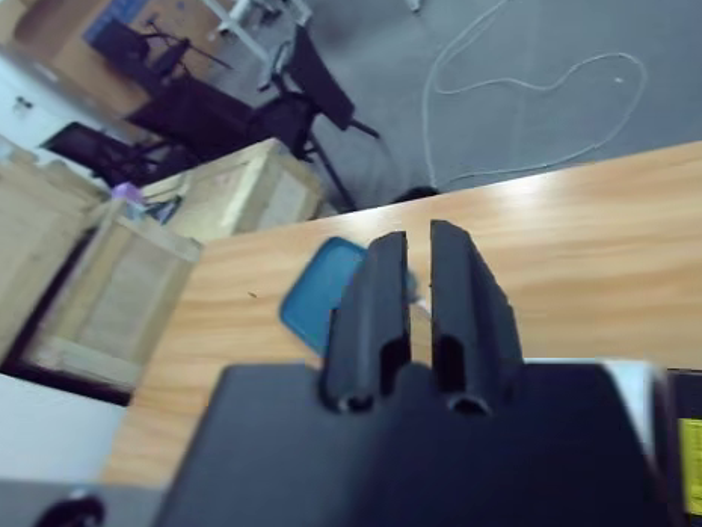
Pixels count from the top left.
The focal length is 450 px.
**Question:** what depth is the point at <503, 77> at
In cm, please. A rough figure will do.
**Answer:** 192 cm

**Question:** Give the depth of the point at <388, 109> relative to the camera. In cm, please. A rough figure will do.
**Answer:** 237 cm

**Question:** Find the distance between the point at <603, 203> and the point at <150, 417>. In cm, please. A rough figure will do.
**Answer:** 83 cm

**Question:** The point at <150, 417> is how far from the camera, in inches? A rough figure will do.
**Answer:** 34 in

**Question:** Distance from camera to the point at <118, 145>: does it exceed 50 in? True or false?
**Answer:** true

